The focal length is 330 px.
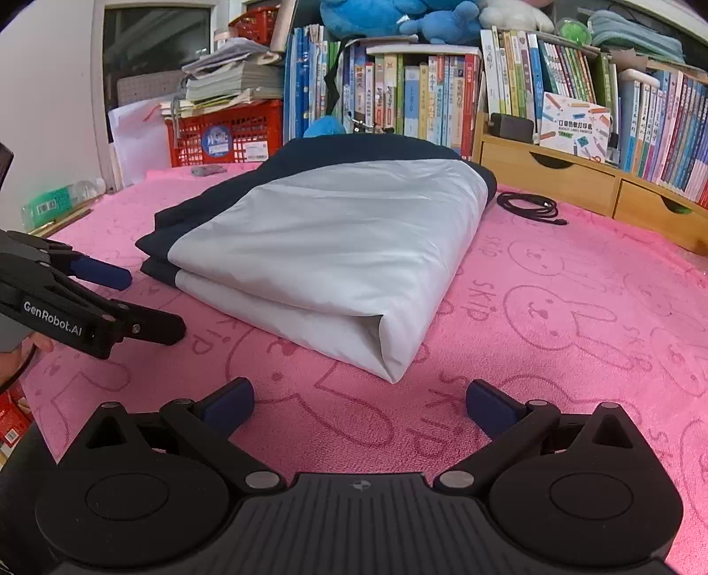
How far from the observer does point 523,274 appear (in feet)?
0.879

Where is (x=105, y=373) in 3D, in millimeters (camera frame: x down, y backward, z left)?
(45, -163, 163)

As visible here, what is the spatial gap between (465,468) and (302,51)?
0.657 meters

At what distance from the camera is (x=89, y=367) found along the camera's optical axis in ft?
0.542

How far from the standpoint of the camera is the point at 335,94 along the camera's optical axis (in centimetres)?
52.3

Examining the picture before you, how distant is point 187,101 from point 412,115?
1.628ft

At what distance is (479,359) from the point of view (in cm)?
18.6

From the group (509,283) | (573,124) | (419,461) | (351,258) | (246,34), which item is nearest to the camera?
(419,461)

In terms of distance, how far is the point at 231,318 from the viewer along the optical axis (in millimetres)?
214

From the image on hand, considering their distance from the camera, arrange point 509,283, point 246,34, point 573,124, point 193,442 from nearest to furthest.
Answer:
point 193,442
point 509,283
point 573,124
point 246,34

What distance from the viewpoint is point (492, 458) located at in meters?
0.064

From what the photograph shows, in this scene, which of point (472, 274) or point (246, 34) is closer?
point (472, 274)

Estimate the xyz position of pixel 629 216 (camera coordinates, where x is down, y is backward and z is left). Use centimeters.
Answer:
(-14.3, -41.1, -44.7)

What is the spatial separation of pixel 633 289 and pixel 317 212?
0.309 meters

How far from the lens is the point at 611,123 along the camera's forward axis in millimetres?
388

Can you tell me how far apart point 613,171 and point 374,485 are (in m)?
0.592

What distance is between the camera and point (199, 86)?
0.530 metres

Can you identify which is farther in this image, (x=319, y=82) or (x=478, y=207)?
(x=319, y=82)

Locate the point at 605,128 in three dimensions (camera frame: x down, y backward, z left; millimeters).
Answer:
(-284, -380, -397)

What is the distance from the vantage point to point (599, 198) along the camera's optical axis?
1.417 feet

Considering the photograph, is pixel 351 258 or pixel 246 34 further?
pixel 246 34

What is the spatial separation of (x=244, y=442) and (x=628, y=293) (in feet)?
1.113

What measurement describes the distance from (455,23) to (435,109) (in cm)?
17.6
